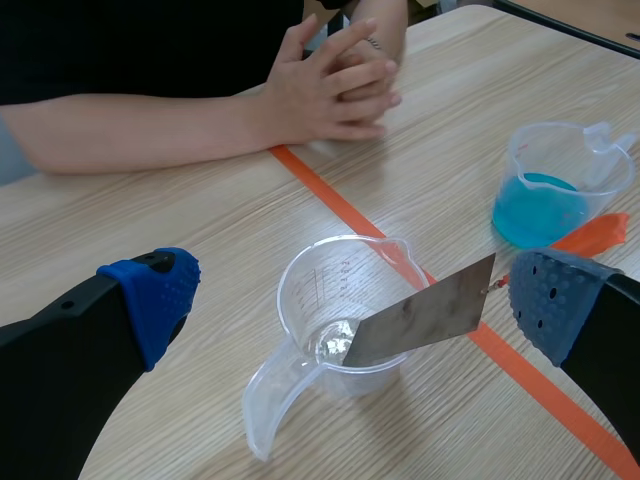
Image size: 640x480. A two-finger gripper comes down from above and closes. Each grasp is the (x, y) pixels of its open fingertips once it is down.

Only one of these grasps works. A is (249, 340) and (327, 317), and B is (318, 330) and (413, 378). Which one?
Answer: A

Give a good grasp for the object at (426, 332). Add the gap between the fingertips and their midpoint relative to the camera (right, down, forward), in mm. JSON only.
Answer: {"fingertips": [[338, 316], [365, 402]], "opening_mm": 53, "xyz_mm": [16, 61, 222]}

